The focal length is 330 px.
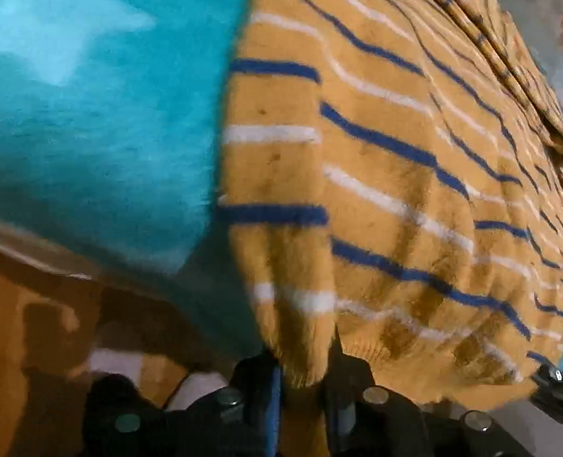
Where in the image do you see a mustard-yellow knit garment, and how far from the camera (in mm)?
(391, 165), 111 mm

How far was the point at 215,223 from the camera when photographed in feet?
0.311

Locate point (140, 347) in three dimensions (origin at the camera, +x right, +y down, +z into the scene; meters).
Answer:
(-0.366, 0.298, 0.754)

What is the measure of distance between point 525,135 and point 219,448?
0.299 m

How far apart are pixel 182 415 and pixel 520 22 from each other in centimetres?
63.8

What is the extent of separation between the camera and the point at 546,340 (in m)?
0.180

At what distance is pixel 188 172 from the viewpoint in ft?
0.287

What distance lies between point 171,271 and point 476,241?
0.130 m

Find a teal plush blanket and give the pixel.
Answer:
(37, 63)

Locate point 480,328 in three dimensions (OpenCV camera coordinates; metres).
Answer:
(0.095, 0.047, 0.132)

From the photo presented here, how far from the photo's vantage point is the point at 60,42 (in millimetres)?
67

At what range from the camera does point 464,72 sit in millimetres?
158

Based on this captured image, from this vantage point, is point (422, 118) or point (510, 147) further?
point (510, 147)

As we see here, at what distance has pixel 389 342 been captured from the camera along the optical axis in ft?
0.394

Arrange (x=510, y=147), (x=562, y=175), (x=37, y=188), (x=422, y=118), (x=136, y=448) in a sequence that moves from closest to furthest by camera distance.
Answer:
1. (x=136, y=448)
2. (x=37, y=188)
3. (x=422, y=118)
4. (x=510, y=147)
5. (x=562, y=175)

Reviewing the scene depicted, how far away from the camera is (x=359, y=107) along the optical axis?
11.1 cm

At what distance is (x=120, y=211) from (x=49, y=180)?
2.5cm

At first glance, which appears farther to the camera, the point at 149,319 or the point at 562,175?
the point at 149,319

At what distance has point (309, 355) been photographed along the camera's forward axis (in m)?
0.087
